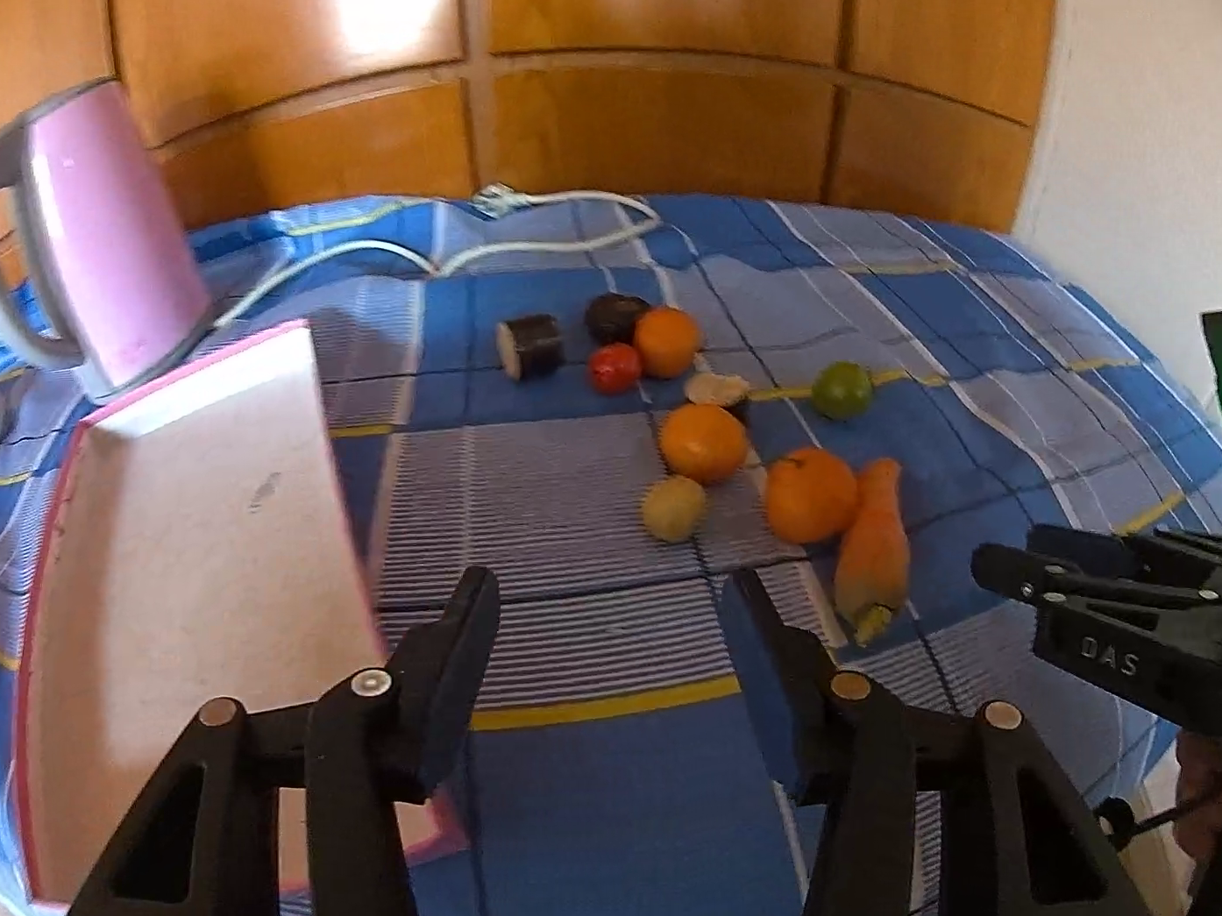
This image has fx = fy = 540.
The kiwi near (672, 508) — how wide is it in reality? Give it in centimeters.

~2.4 centimeters

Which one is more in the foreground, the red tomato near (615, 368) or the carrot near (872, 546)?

the carrot

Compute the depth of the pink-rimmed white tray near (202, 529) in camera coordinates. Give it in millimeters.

~202 millimeters

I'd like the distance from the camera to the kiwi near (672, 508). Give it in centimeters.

~20.5 centimeters

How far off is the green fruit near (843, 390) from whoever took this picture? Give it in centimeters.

~25.8 centimeters

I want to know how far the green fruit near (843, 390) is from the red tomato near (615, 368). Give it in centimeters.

~11.9 centimeters

